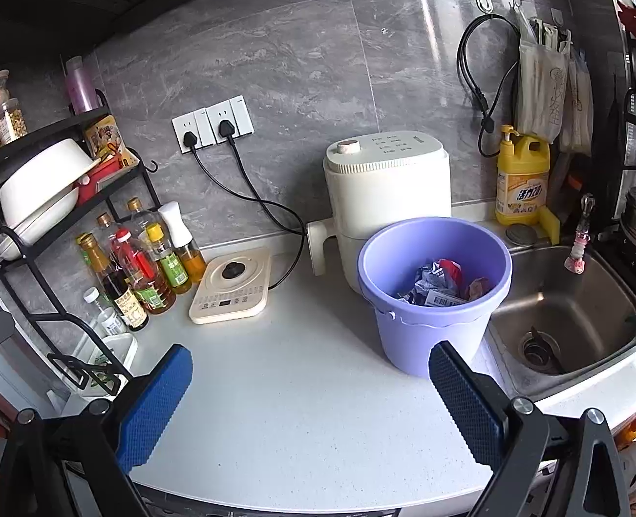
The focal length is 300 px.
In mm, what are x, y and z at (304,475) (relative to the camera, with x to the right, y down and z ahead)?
(-15, 272, 304)

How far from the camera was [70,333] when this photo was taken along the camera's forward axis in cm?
48.8

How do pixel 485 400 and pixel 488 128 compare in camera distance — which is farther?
pixel 488 128

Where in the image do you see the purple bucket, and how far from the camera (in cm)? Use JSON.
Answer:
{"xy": [432, 314], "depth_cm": 27.7}

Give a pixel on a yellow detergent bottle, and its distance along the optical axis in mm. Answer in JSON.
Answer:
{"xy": [522, 183], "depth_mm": 544}

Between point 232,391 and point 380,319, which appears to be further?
point 232,391

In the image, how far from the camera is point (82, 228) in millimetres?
568

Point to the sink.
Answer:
[568, 314]

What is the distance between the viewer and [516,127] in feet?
1.68

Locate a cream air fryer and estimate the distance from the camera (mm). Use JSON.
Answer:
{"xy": [383, 197], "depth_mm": 418}

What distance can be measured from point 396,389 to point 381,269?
0.571 ft

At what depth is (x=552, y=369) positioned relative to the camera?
0.46 metres

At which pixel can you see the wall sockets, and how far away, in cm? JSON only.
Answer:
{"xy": [212, 124], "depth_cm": 56.8}

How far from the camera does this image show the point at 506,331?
579 mm

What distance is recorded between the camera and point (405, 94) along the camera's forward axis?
538 mm

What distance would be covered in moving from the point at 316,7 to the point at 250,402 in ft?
2.36

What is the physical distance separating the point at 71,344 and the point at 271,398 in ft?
1.60

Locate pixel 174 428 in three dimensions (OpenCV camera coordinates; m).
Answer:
(-0.226, 0.272, 0.382)

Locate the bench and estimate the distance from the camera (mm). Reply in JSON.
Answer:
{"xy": [309, 412], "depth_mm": 384}

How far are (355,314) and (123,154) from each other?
2.070 ft

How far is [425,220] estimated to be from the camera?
41.9 centimetres

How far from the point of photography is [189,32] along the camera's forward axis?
454 mm

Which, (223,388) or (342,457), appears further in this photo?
(223,388)
